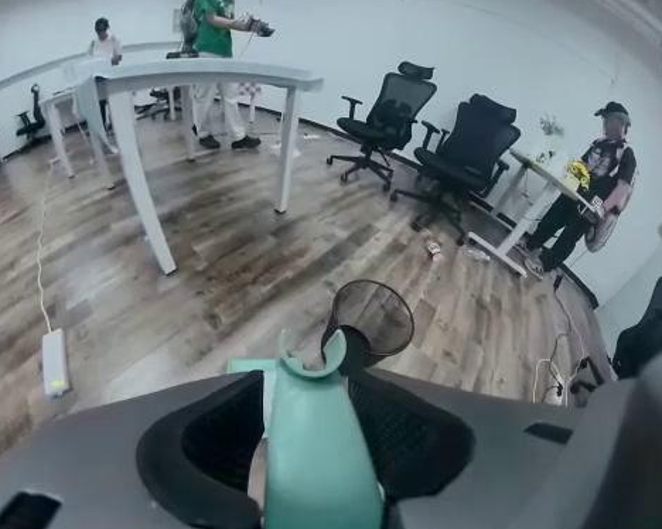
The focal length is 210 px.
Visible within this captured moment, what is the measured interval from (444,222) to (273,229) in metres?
1.419

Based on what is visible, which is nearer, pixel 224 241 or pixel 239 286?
pixel 239 286

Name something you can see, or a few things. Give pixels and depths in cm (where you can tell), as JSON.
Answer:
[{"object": "trash can", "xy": [369, 320], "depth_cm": 76.8}, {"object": "handle", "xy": [313, 471]}]

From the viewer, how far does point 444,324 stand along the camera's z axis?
949mm

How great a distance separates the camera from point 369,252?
1169 mm

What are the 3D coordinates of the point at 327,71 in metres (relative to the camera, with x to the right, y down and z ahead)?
(0.024, -2.849, 2.532)

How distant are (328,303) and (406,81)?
6.865ft

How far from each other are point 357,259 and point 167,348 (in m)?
0.919

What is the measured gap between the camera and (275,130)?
2.522 metres

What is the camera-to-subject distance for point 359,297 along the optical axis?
70.1 centimetres

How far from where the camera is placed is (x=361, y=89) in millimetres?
2475

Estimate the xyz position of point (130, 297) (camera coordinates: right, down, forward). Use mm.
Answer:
(-785, 132, 626)

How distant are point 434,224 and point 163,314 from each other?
1828 millimetres

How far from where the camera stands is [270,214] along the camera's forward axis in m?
1.195

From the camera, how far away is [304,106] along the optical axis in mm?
3039

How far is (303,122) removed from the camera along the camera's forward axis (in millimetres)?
3200

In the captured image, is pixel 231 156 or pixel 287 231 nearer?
pixel 287 231

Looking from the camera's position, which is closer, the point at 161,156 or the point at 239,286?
the point at 239,286
